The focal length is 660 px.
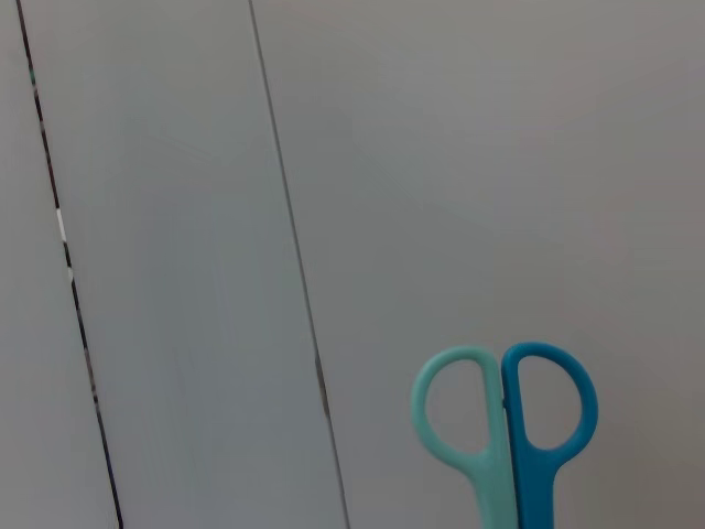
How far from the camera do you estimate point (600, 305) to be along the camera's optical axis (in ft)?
1.105

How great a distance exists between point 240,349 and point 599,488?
31.3 centimetres

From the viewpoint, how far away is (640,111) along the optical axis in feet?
1.002

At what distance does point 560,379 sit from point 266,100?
10.95 inches

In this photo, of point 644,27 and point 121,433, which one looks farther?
point 121,433

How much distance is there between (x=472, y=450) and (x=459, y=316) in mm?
83

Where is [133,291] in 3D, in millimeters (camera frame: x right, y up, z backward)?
(-229, -26, -679)

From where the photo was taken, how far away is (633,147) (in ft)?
1.021

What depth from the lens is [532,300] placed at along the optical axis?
0.360 metres

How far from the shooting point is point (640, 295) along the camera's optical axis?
0.323m

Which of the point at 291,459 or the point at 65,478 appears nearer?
the point at 291,459

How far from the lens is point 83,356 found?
786mm

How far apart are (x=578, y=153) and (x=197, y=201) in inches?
13.49

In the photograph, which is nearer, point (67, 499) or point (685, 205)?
point (685, 205)

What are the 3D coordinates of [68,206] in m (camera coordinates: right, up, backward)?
(-0.324, 0.066, -0.749)

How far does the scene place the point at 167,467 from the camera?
69.6 cm

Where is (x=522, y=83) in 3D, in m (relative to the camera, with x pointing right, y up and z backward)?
(0.083, 0.093, -0.340)

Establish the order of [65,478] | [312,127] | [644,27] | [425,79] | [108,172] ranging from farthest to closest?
1. [65,478]
2. [108,172]
3. [312,127]
4. [425,79]
5. [644,27]

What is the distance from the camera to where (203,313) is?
0.597 meters

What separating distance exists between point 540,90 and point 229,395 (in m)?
0.385

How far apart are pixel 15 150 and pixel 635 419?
2.272 feet

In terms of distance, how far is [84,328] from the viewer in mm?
782

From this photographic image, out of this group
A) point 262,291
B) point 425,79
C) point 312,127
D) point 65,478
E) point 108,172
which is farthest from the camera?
point 65,478
